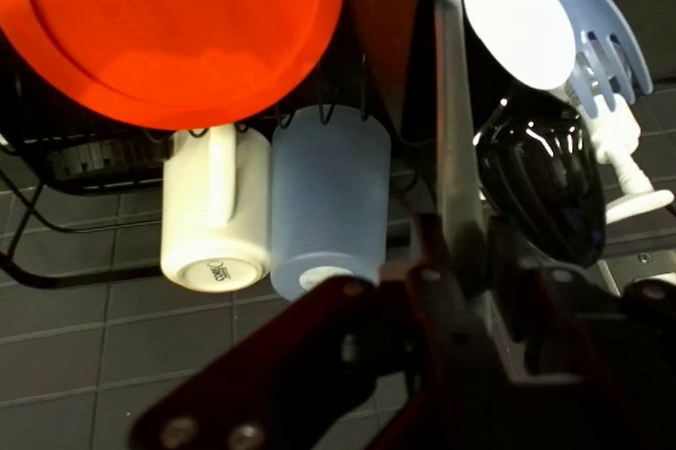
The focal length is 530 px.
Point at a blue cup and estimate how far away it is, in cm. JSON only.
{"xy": [330, 188], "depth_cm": 33.4}
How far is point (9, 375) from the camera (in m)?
0.386
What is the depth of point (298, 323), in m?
0.106
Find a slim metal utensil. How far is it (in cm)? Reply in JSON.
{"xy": [454, 100], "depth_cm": 16.7}
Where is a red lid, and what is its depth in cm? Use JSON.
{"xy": [174, 28], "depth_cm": 26.2}
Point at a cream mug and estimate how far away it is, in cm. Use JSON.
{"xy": [185, 188], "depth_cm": 33.8}
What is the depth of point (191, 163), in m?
0.341
